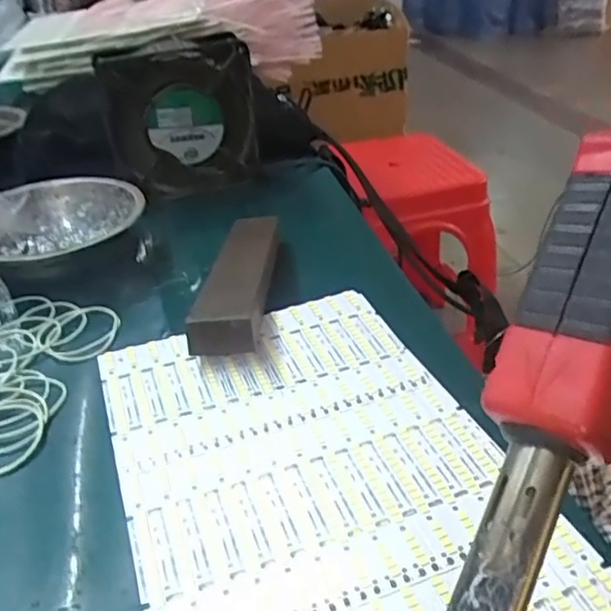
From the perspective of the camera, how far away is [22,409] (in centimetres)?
34.0

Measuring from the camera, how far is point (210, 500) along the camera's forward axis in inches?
9.81

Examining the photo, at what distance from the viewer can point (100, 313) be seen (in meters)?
0.409

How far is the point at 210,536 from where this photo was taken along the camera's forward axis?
0.236 m

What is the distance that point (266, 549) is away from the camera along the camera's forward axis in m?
0.231

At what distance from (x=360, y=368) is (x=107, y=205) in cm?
27.8

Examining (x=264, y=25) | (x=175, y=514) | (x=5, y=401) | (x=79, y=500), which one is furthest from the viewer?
(x=264, y=25)

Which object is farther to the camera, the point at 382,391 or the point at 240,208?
the point at 240,208

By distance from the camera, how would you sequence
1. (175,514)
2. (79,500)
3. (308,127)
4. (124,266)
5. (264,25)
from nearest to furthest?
(175,514) < (79,500) < (124,266) < (308,127) < (264,25)

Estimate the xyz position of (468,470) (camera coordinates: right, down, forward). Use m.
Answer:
(0.064, 0.065, 0.255)

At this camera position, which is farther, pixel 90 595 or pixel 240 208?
pixel 240 208

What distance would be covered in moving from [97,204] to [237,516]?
328 millimetres

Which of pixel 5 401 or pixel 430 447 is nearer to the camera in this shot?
pixel 430 447

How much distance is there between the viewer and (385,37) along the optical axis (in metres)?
1.696

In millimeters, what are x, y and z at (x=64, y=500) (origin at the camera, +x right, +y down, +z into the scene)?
(-109, 88, 293)

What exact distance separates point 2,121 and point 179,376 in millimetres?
473

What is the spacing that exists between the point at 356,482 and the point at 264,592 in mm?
57

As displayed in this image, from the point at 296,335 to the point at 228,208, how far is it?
210 millimetres

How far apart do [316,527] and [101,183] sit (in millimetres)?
350

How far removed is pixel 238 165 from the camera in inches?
21.75

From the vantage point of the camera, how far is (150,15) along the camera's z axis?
0.778 m

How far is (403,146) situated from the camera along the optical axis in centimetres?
130.7

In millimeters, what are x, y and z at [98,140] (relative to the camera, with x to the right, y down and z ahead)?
(-179, -143, 562)
